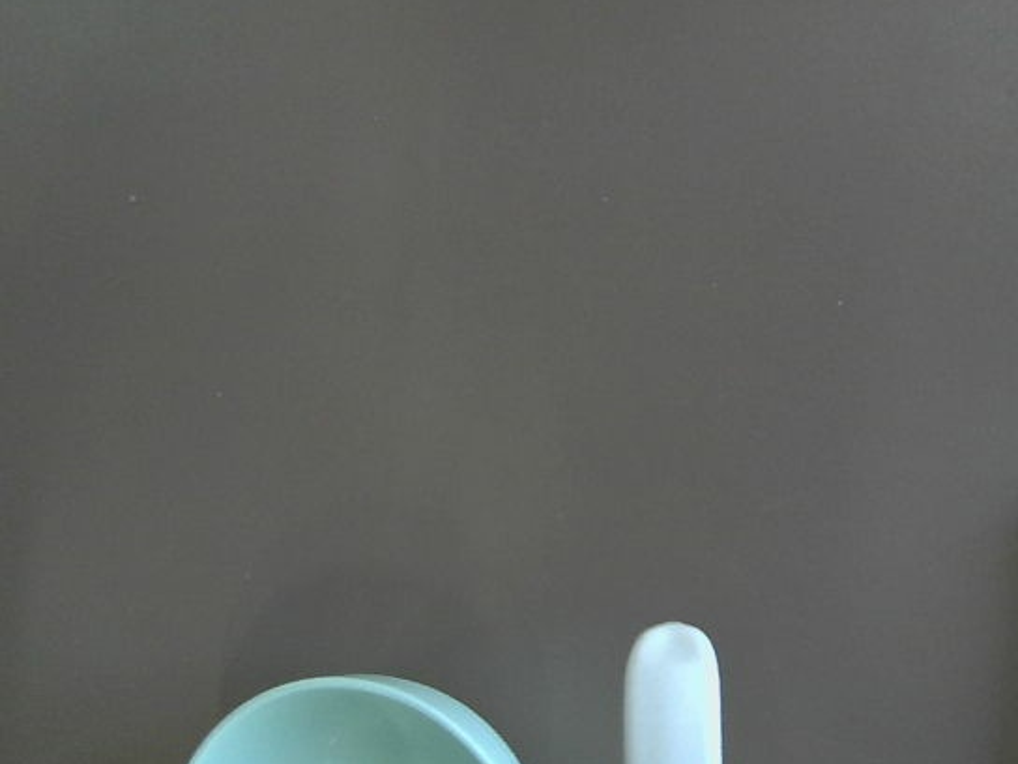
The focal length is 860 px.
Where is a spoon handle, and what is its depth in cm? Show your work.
Position in the image: (672, 734)
Opposite edges: (623, 735), (720, 733)
Size in pixels = √((720 − 623)² + (735 − 733)²) = 97 px
Real size ≈ 1.8 cm
Distance = focal length × real size ÷ size in pixels = 860 × 1.8 ÷ 97 = 16.0 cm
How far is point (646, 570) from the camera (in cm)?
31.3
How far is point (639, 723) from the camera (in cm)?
15.4
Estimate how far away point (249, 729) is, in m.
0.29
